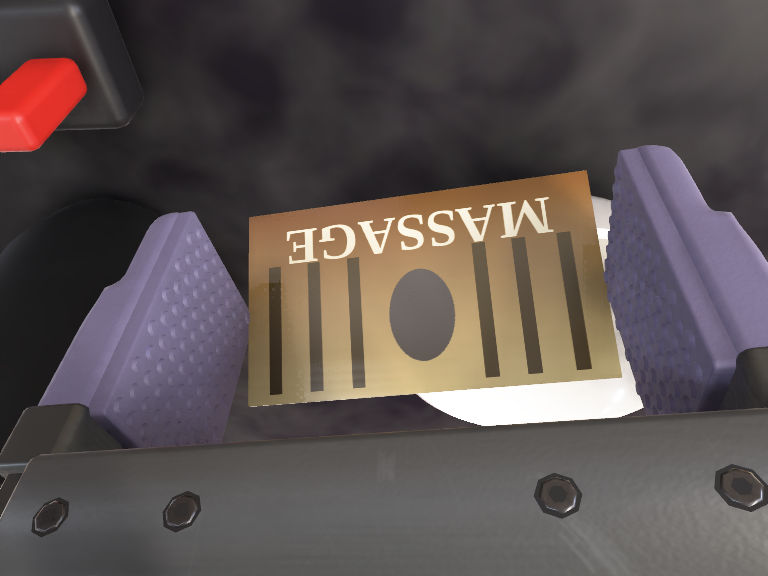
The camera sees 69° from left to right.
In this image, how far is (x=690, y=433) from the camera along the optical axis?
61 millimetres

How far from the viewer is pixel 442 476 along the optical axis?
0.06 metres

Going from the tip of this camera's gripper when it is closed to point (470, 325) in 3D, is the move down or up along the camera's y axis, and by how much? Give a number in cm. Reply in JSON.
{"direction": "down", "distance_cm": 1.8}

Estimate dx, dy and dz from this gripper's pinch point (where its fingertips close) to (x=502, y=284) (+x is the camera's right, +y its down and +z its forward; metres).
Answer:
(0.023, 0.009, 0.005)

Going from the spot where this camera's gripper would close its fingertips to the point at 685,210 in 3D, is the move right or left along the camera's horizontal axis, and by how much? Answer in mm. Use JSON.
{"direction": "right", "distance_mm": 45}

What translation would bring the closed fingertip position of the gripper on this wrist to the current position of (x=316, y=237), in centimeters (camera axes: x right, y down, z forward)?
(-2.3, -0.4, 1.8)

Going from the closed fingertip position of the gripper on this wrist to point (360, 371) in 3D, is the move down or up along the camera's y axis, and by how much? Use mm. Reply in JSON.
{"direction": "down", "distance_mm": 30}

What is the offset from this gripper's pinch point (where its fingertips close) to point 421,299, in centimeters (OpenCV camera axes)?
(0.4, 1.2, 0.8)

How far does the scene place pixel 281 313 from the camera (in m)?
0.15

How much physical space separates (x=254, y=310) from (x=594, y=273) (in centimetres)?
8.5

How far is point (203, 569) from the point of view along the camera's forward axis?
61 mm

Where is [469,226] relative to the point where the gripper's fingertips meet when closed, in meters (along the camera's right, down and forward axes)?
(0.016, -0.006, 0.011)

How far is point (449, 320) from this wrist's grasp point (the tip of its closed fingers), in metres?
0.02

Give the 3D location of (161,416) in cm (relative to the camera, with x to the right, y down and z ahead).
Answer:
(-4.1, 2.4, 10.4)

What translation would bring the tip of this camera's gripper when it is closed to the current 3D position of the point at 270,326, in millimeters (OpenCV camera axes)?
(-35, 19, 14)

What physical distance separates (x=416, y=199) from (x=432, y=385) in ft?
0.16

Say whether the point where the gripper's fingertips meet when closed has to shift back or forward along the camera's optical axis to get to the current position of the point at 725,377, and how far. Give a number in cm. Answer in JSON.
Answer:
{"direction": "back", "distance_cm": 5.5}

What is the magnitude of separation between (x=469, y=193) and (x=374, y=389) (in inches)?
2.16

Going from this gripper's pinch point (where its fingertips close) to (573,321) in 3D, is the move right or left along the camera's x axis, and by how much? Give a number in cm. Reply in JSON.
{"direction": "right", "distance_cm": 3.9}

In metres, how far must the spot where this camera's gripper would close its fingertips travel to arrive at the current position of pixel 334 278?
0.02
